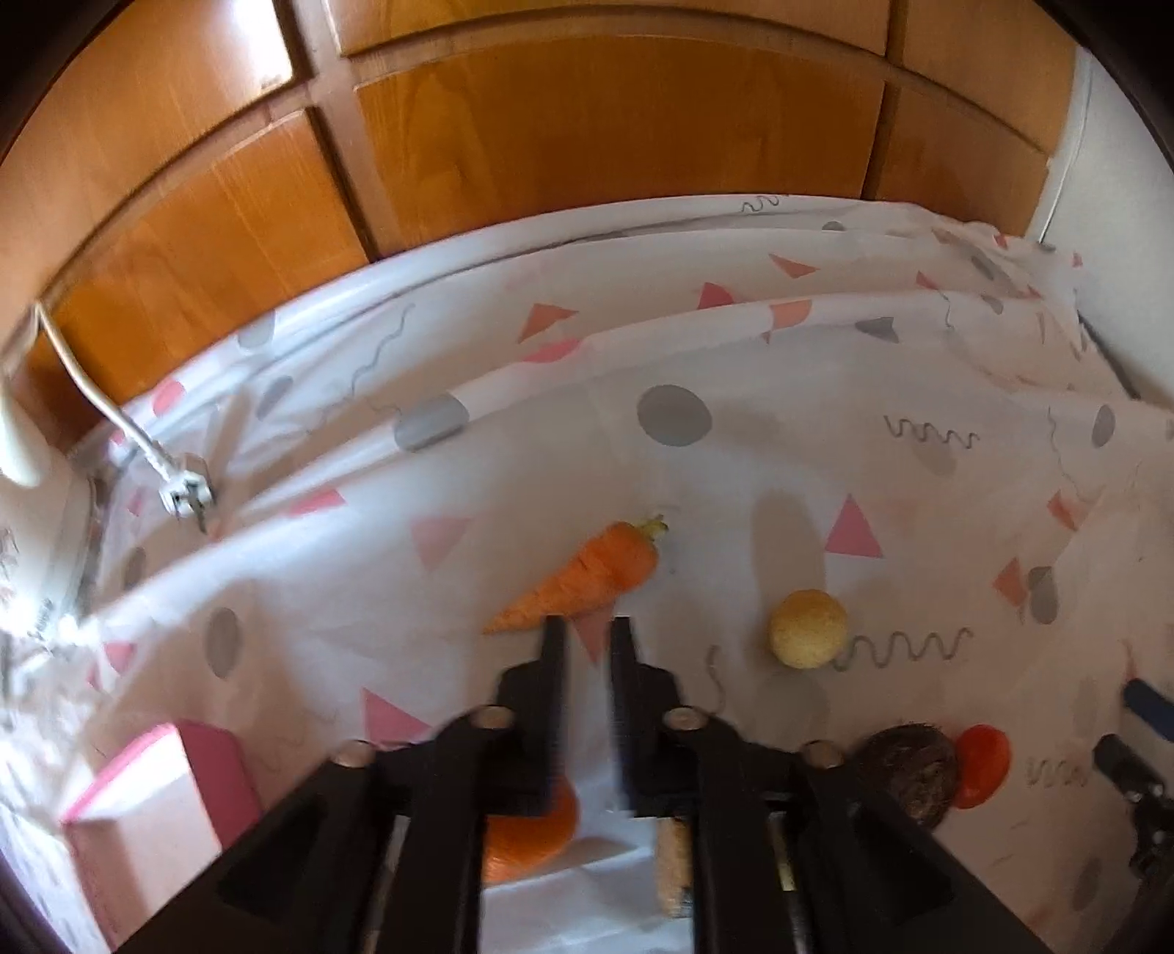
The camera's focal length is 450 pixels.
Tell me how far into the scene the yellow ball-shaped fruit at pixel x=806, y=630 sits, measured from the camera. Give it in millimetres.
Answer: 122 mm.
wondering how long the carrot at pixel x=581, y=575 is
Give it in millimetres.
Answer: 62 mm.
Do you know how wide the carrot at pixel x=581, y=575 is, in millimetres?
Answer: 19 mm.
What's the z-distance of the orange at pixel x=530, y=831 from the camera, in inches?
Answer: 3.5 in.
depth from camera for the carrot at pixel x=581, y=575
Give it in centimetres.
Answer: 14.3 cm.
